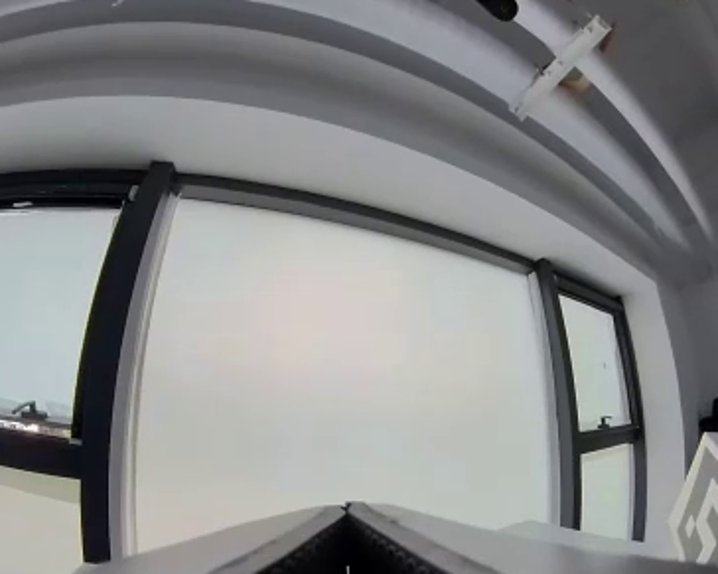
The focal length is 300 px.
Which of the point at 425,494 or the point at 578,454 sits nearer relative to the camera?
the point at 425,494

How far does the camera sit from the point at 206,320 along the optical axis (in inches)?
30.82

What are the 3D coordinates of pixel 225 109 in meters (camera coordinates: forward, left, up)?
(0.737, 0.340, 0.490)

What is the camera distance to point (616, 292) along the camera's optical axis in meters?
1.63

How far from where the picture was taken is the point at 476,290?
1.23 m

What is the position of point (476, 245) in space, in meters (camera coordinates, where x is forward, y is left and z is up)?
(1.277, -0.502, 0.190)

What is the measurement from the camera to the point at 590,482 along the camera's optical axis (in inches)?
41.10

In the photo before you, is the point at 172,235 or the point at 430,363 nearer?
the point at 172,235

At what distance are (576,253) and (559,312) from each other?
0.996 feet

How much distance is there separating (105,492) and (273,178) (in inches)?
40.01

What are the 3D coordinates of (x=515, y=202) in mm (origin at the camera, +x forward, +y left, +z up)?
(1058, -569, 329)

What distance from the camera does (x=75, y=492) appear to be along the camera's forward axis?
424 mm

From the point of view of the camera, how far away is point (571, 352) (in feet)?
4.22

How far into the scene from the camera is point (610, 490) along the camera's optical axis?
3.565ft

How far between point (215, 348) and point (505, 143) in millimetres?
1264

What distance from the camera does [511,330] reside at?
1225mm

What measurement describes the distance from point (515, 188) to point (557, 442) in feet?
3.44

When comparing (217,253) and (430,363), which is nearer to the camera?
(217,253)

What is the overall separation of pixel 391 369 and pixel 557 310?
0.93 metres

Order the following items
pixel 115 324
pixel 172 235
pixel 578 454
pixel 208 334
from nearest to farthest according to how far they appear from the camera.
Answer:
1. pixel 115 324
2. pixel 208 334
3. pixel 172 235
4. pixel 578 454

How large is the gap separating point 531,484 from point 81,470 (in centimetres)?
150.0

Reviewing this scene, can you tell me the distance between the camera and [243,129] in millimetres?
802

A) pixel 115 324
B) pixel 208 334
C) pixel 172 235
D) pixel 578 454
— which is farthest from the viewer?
pixel 578 454
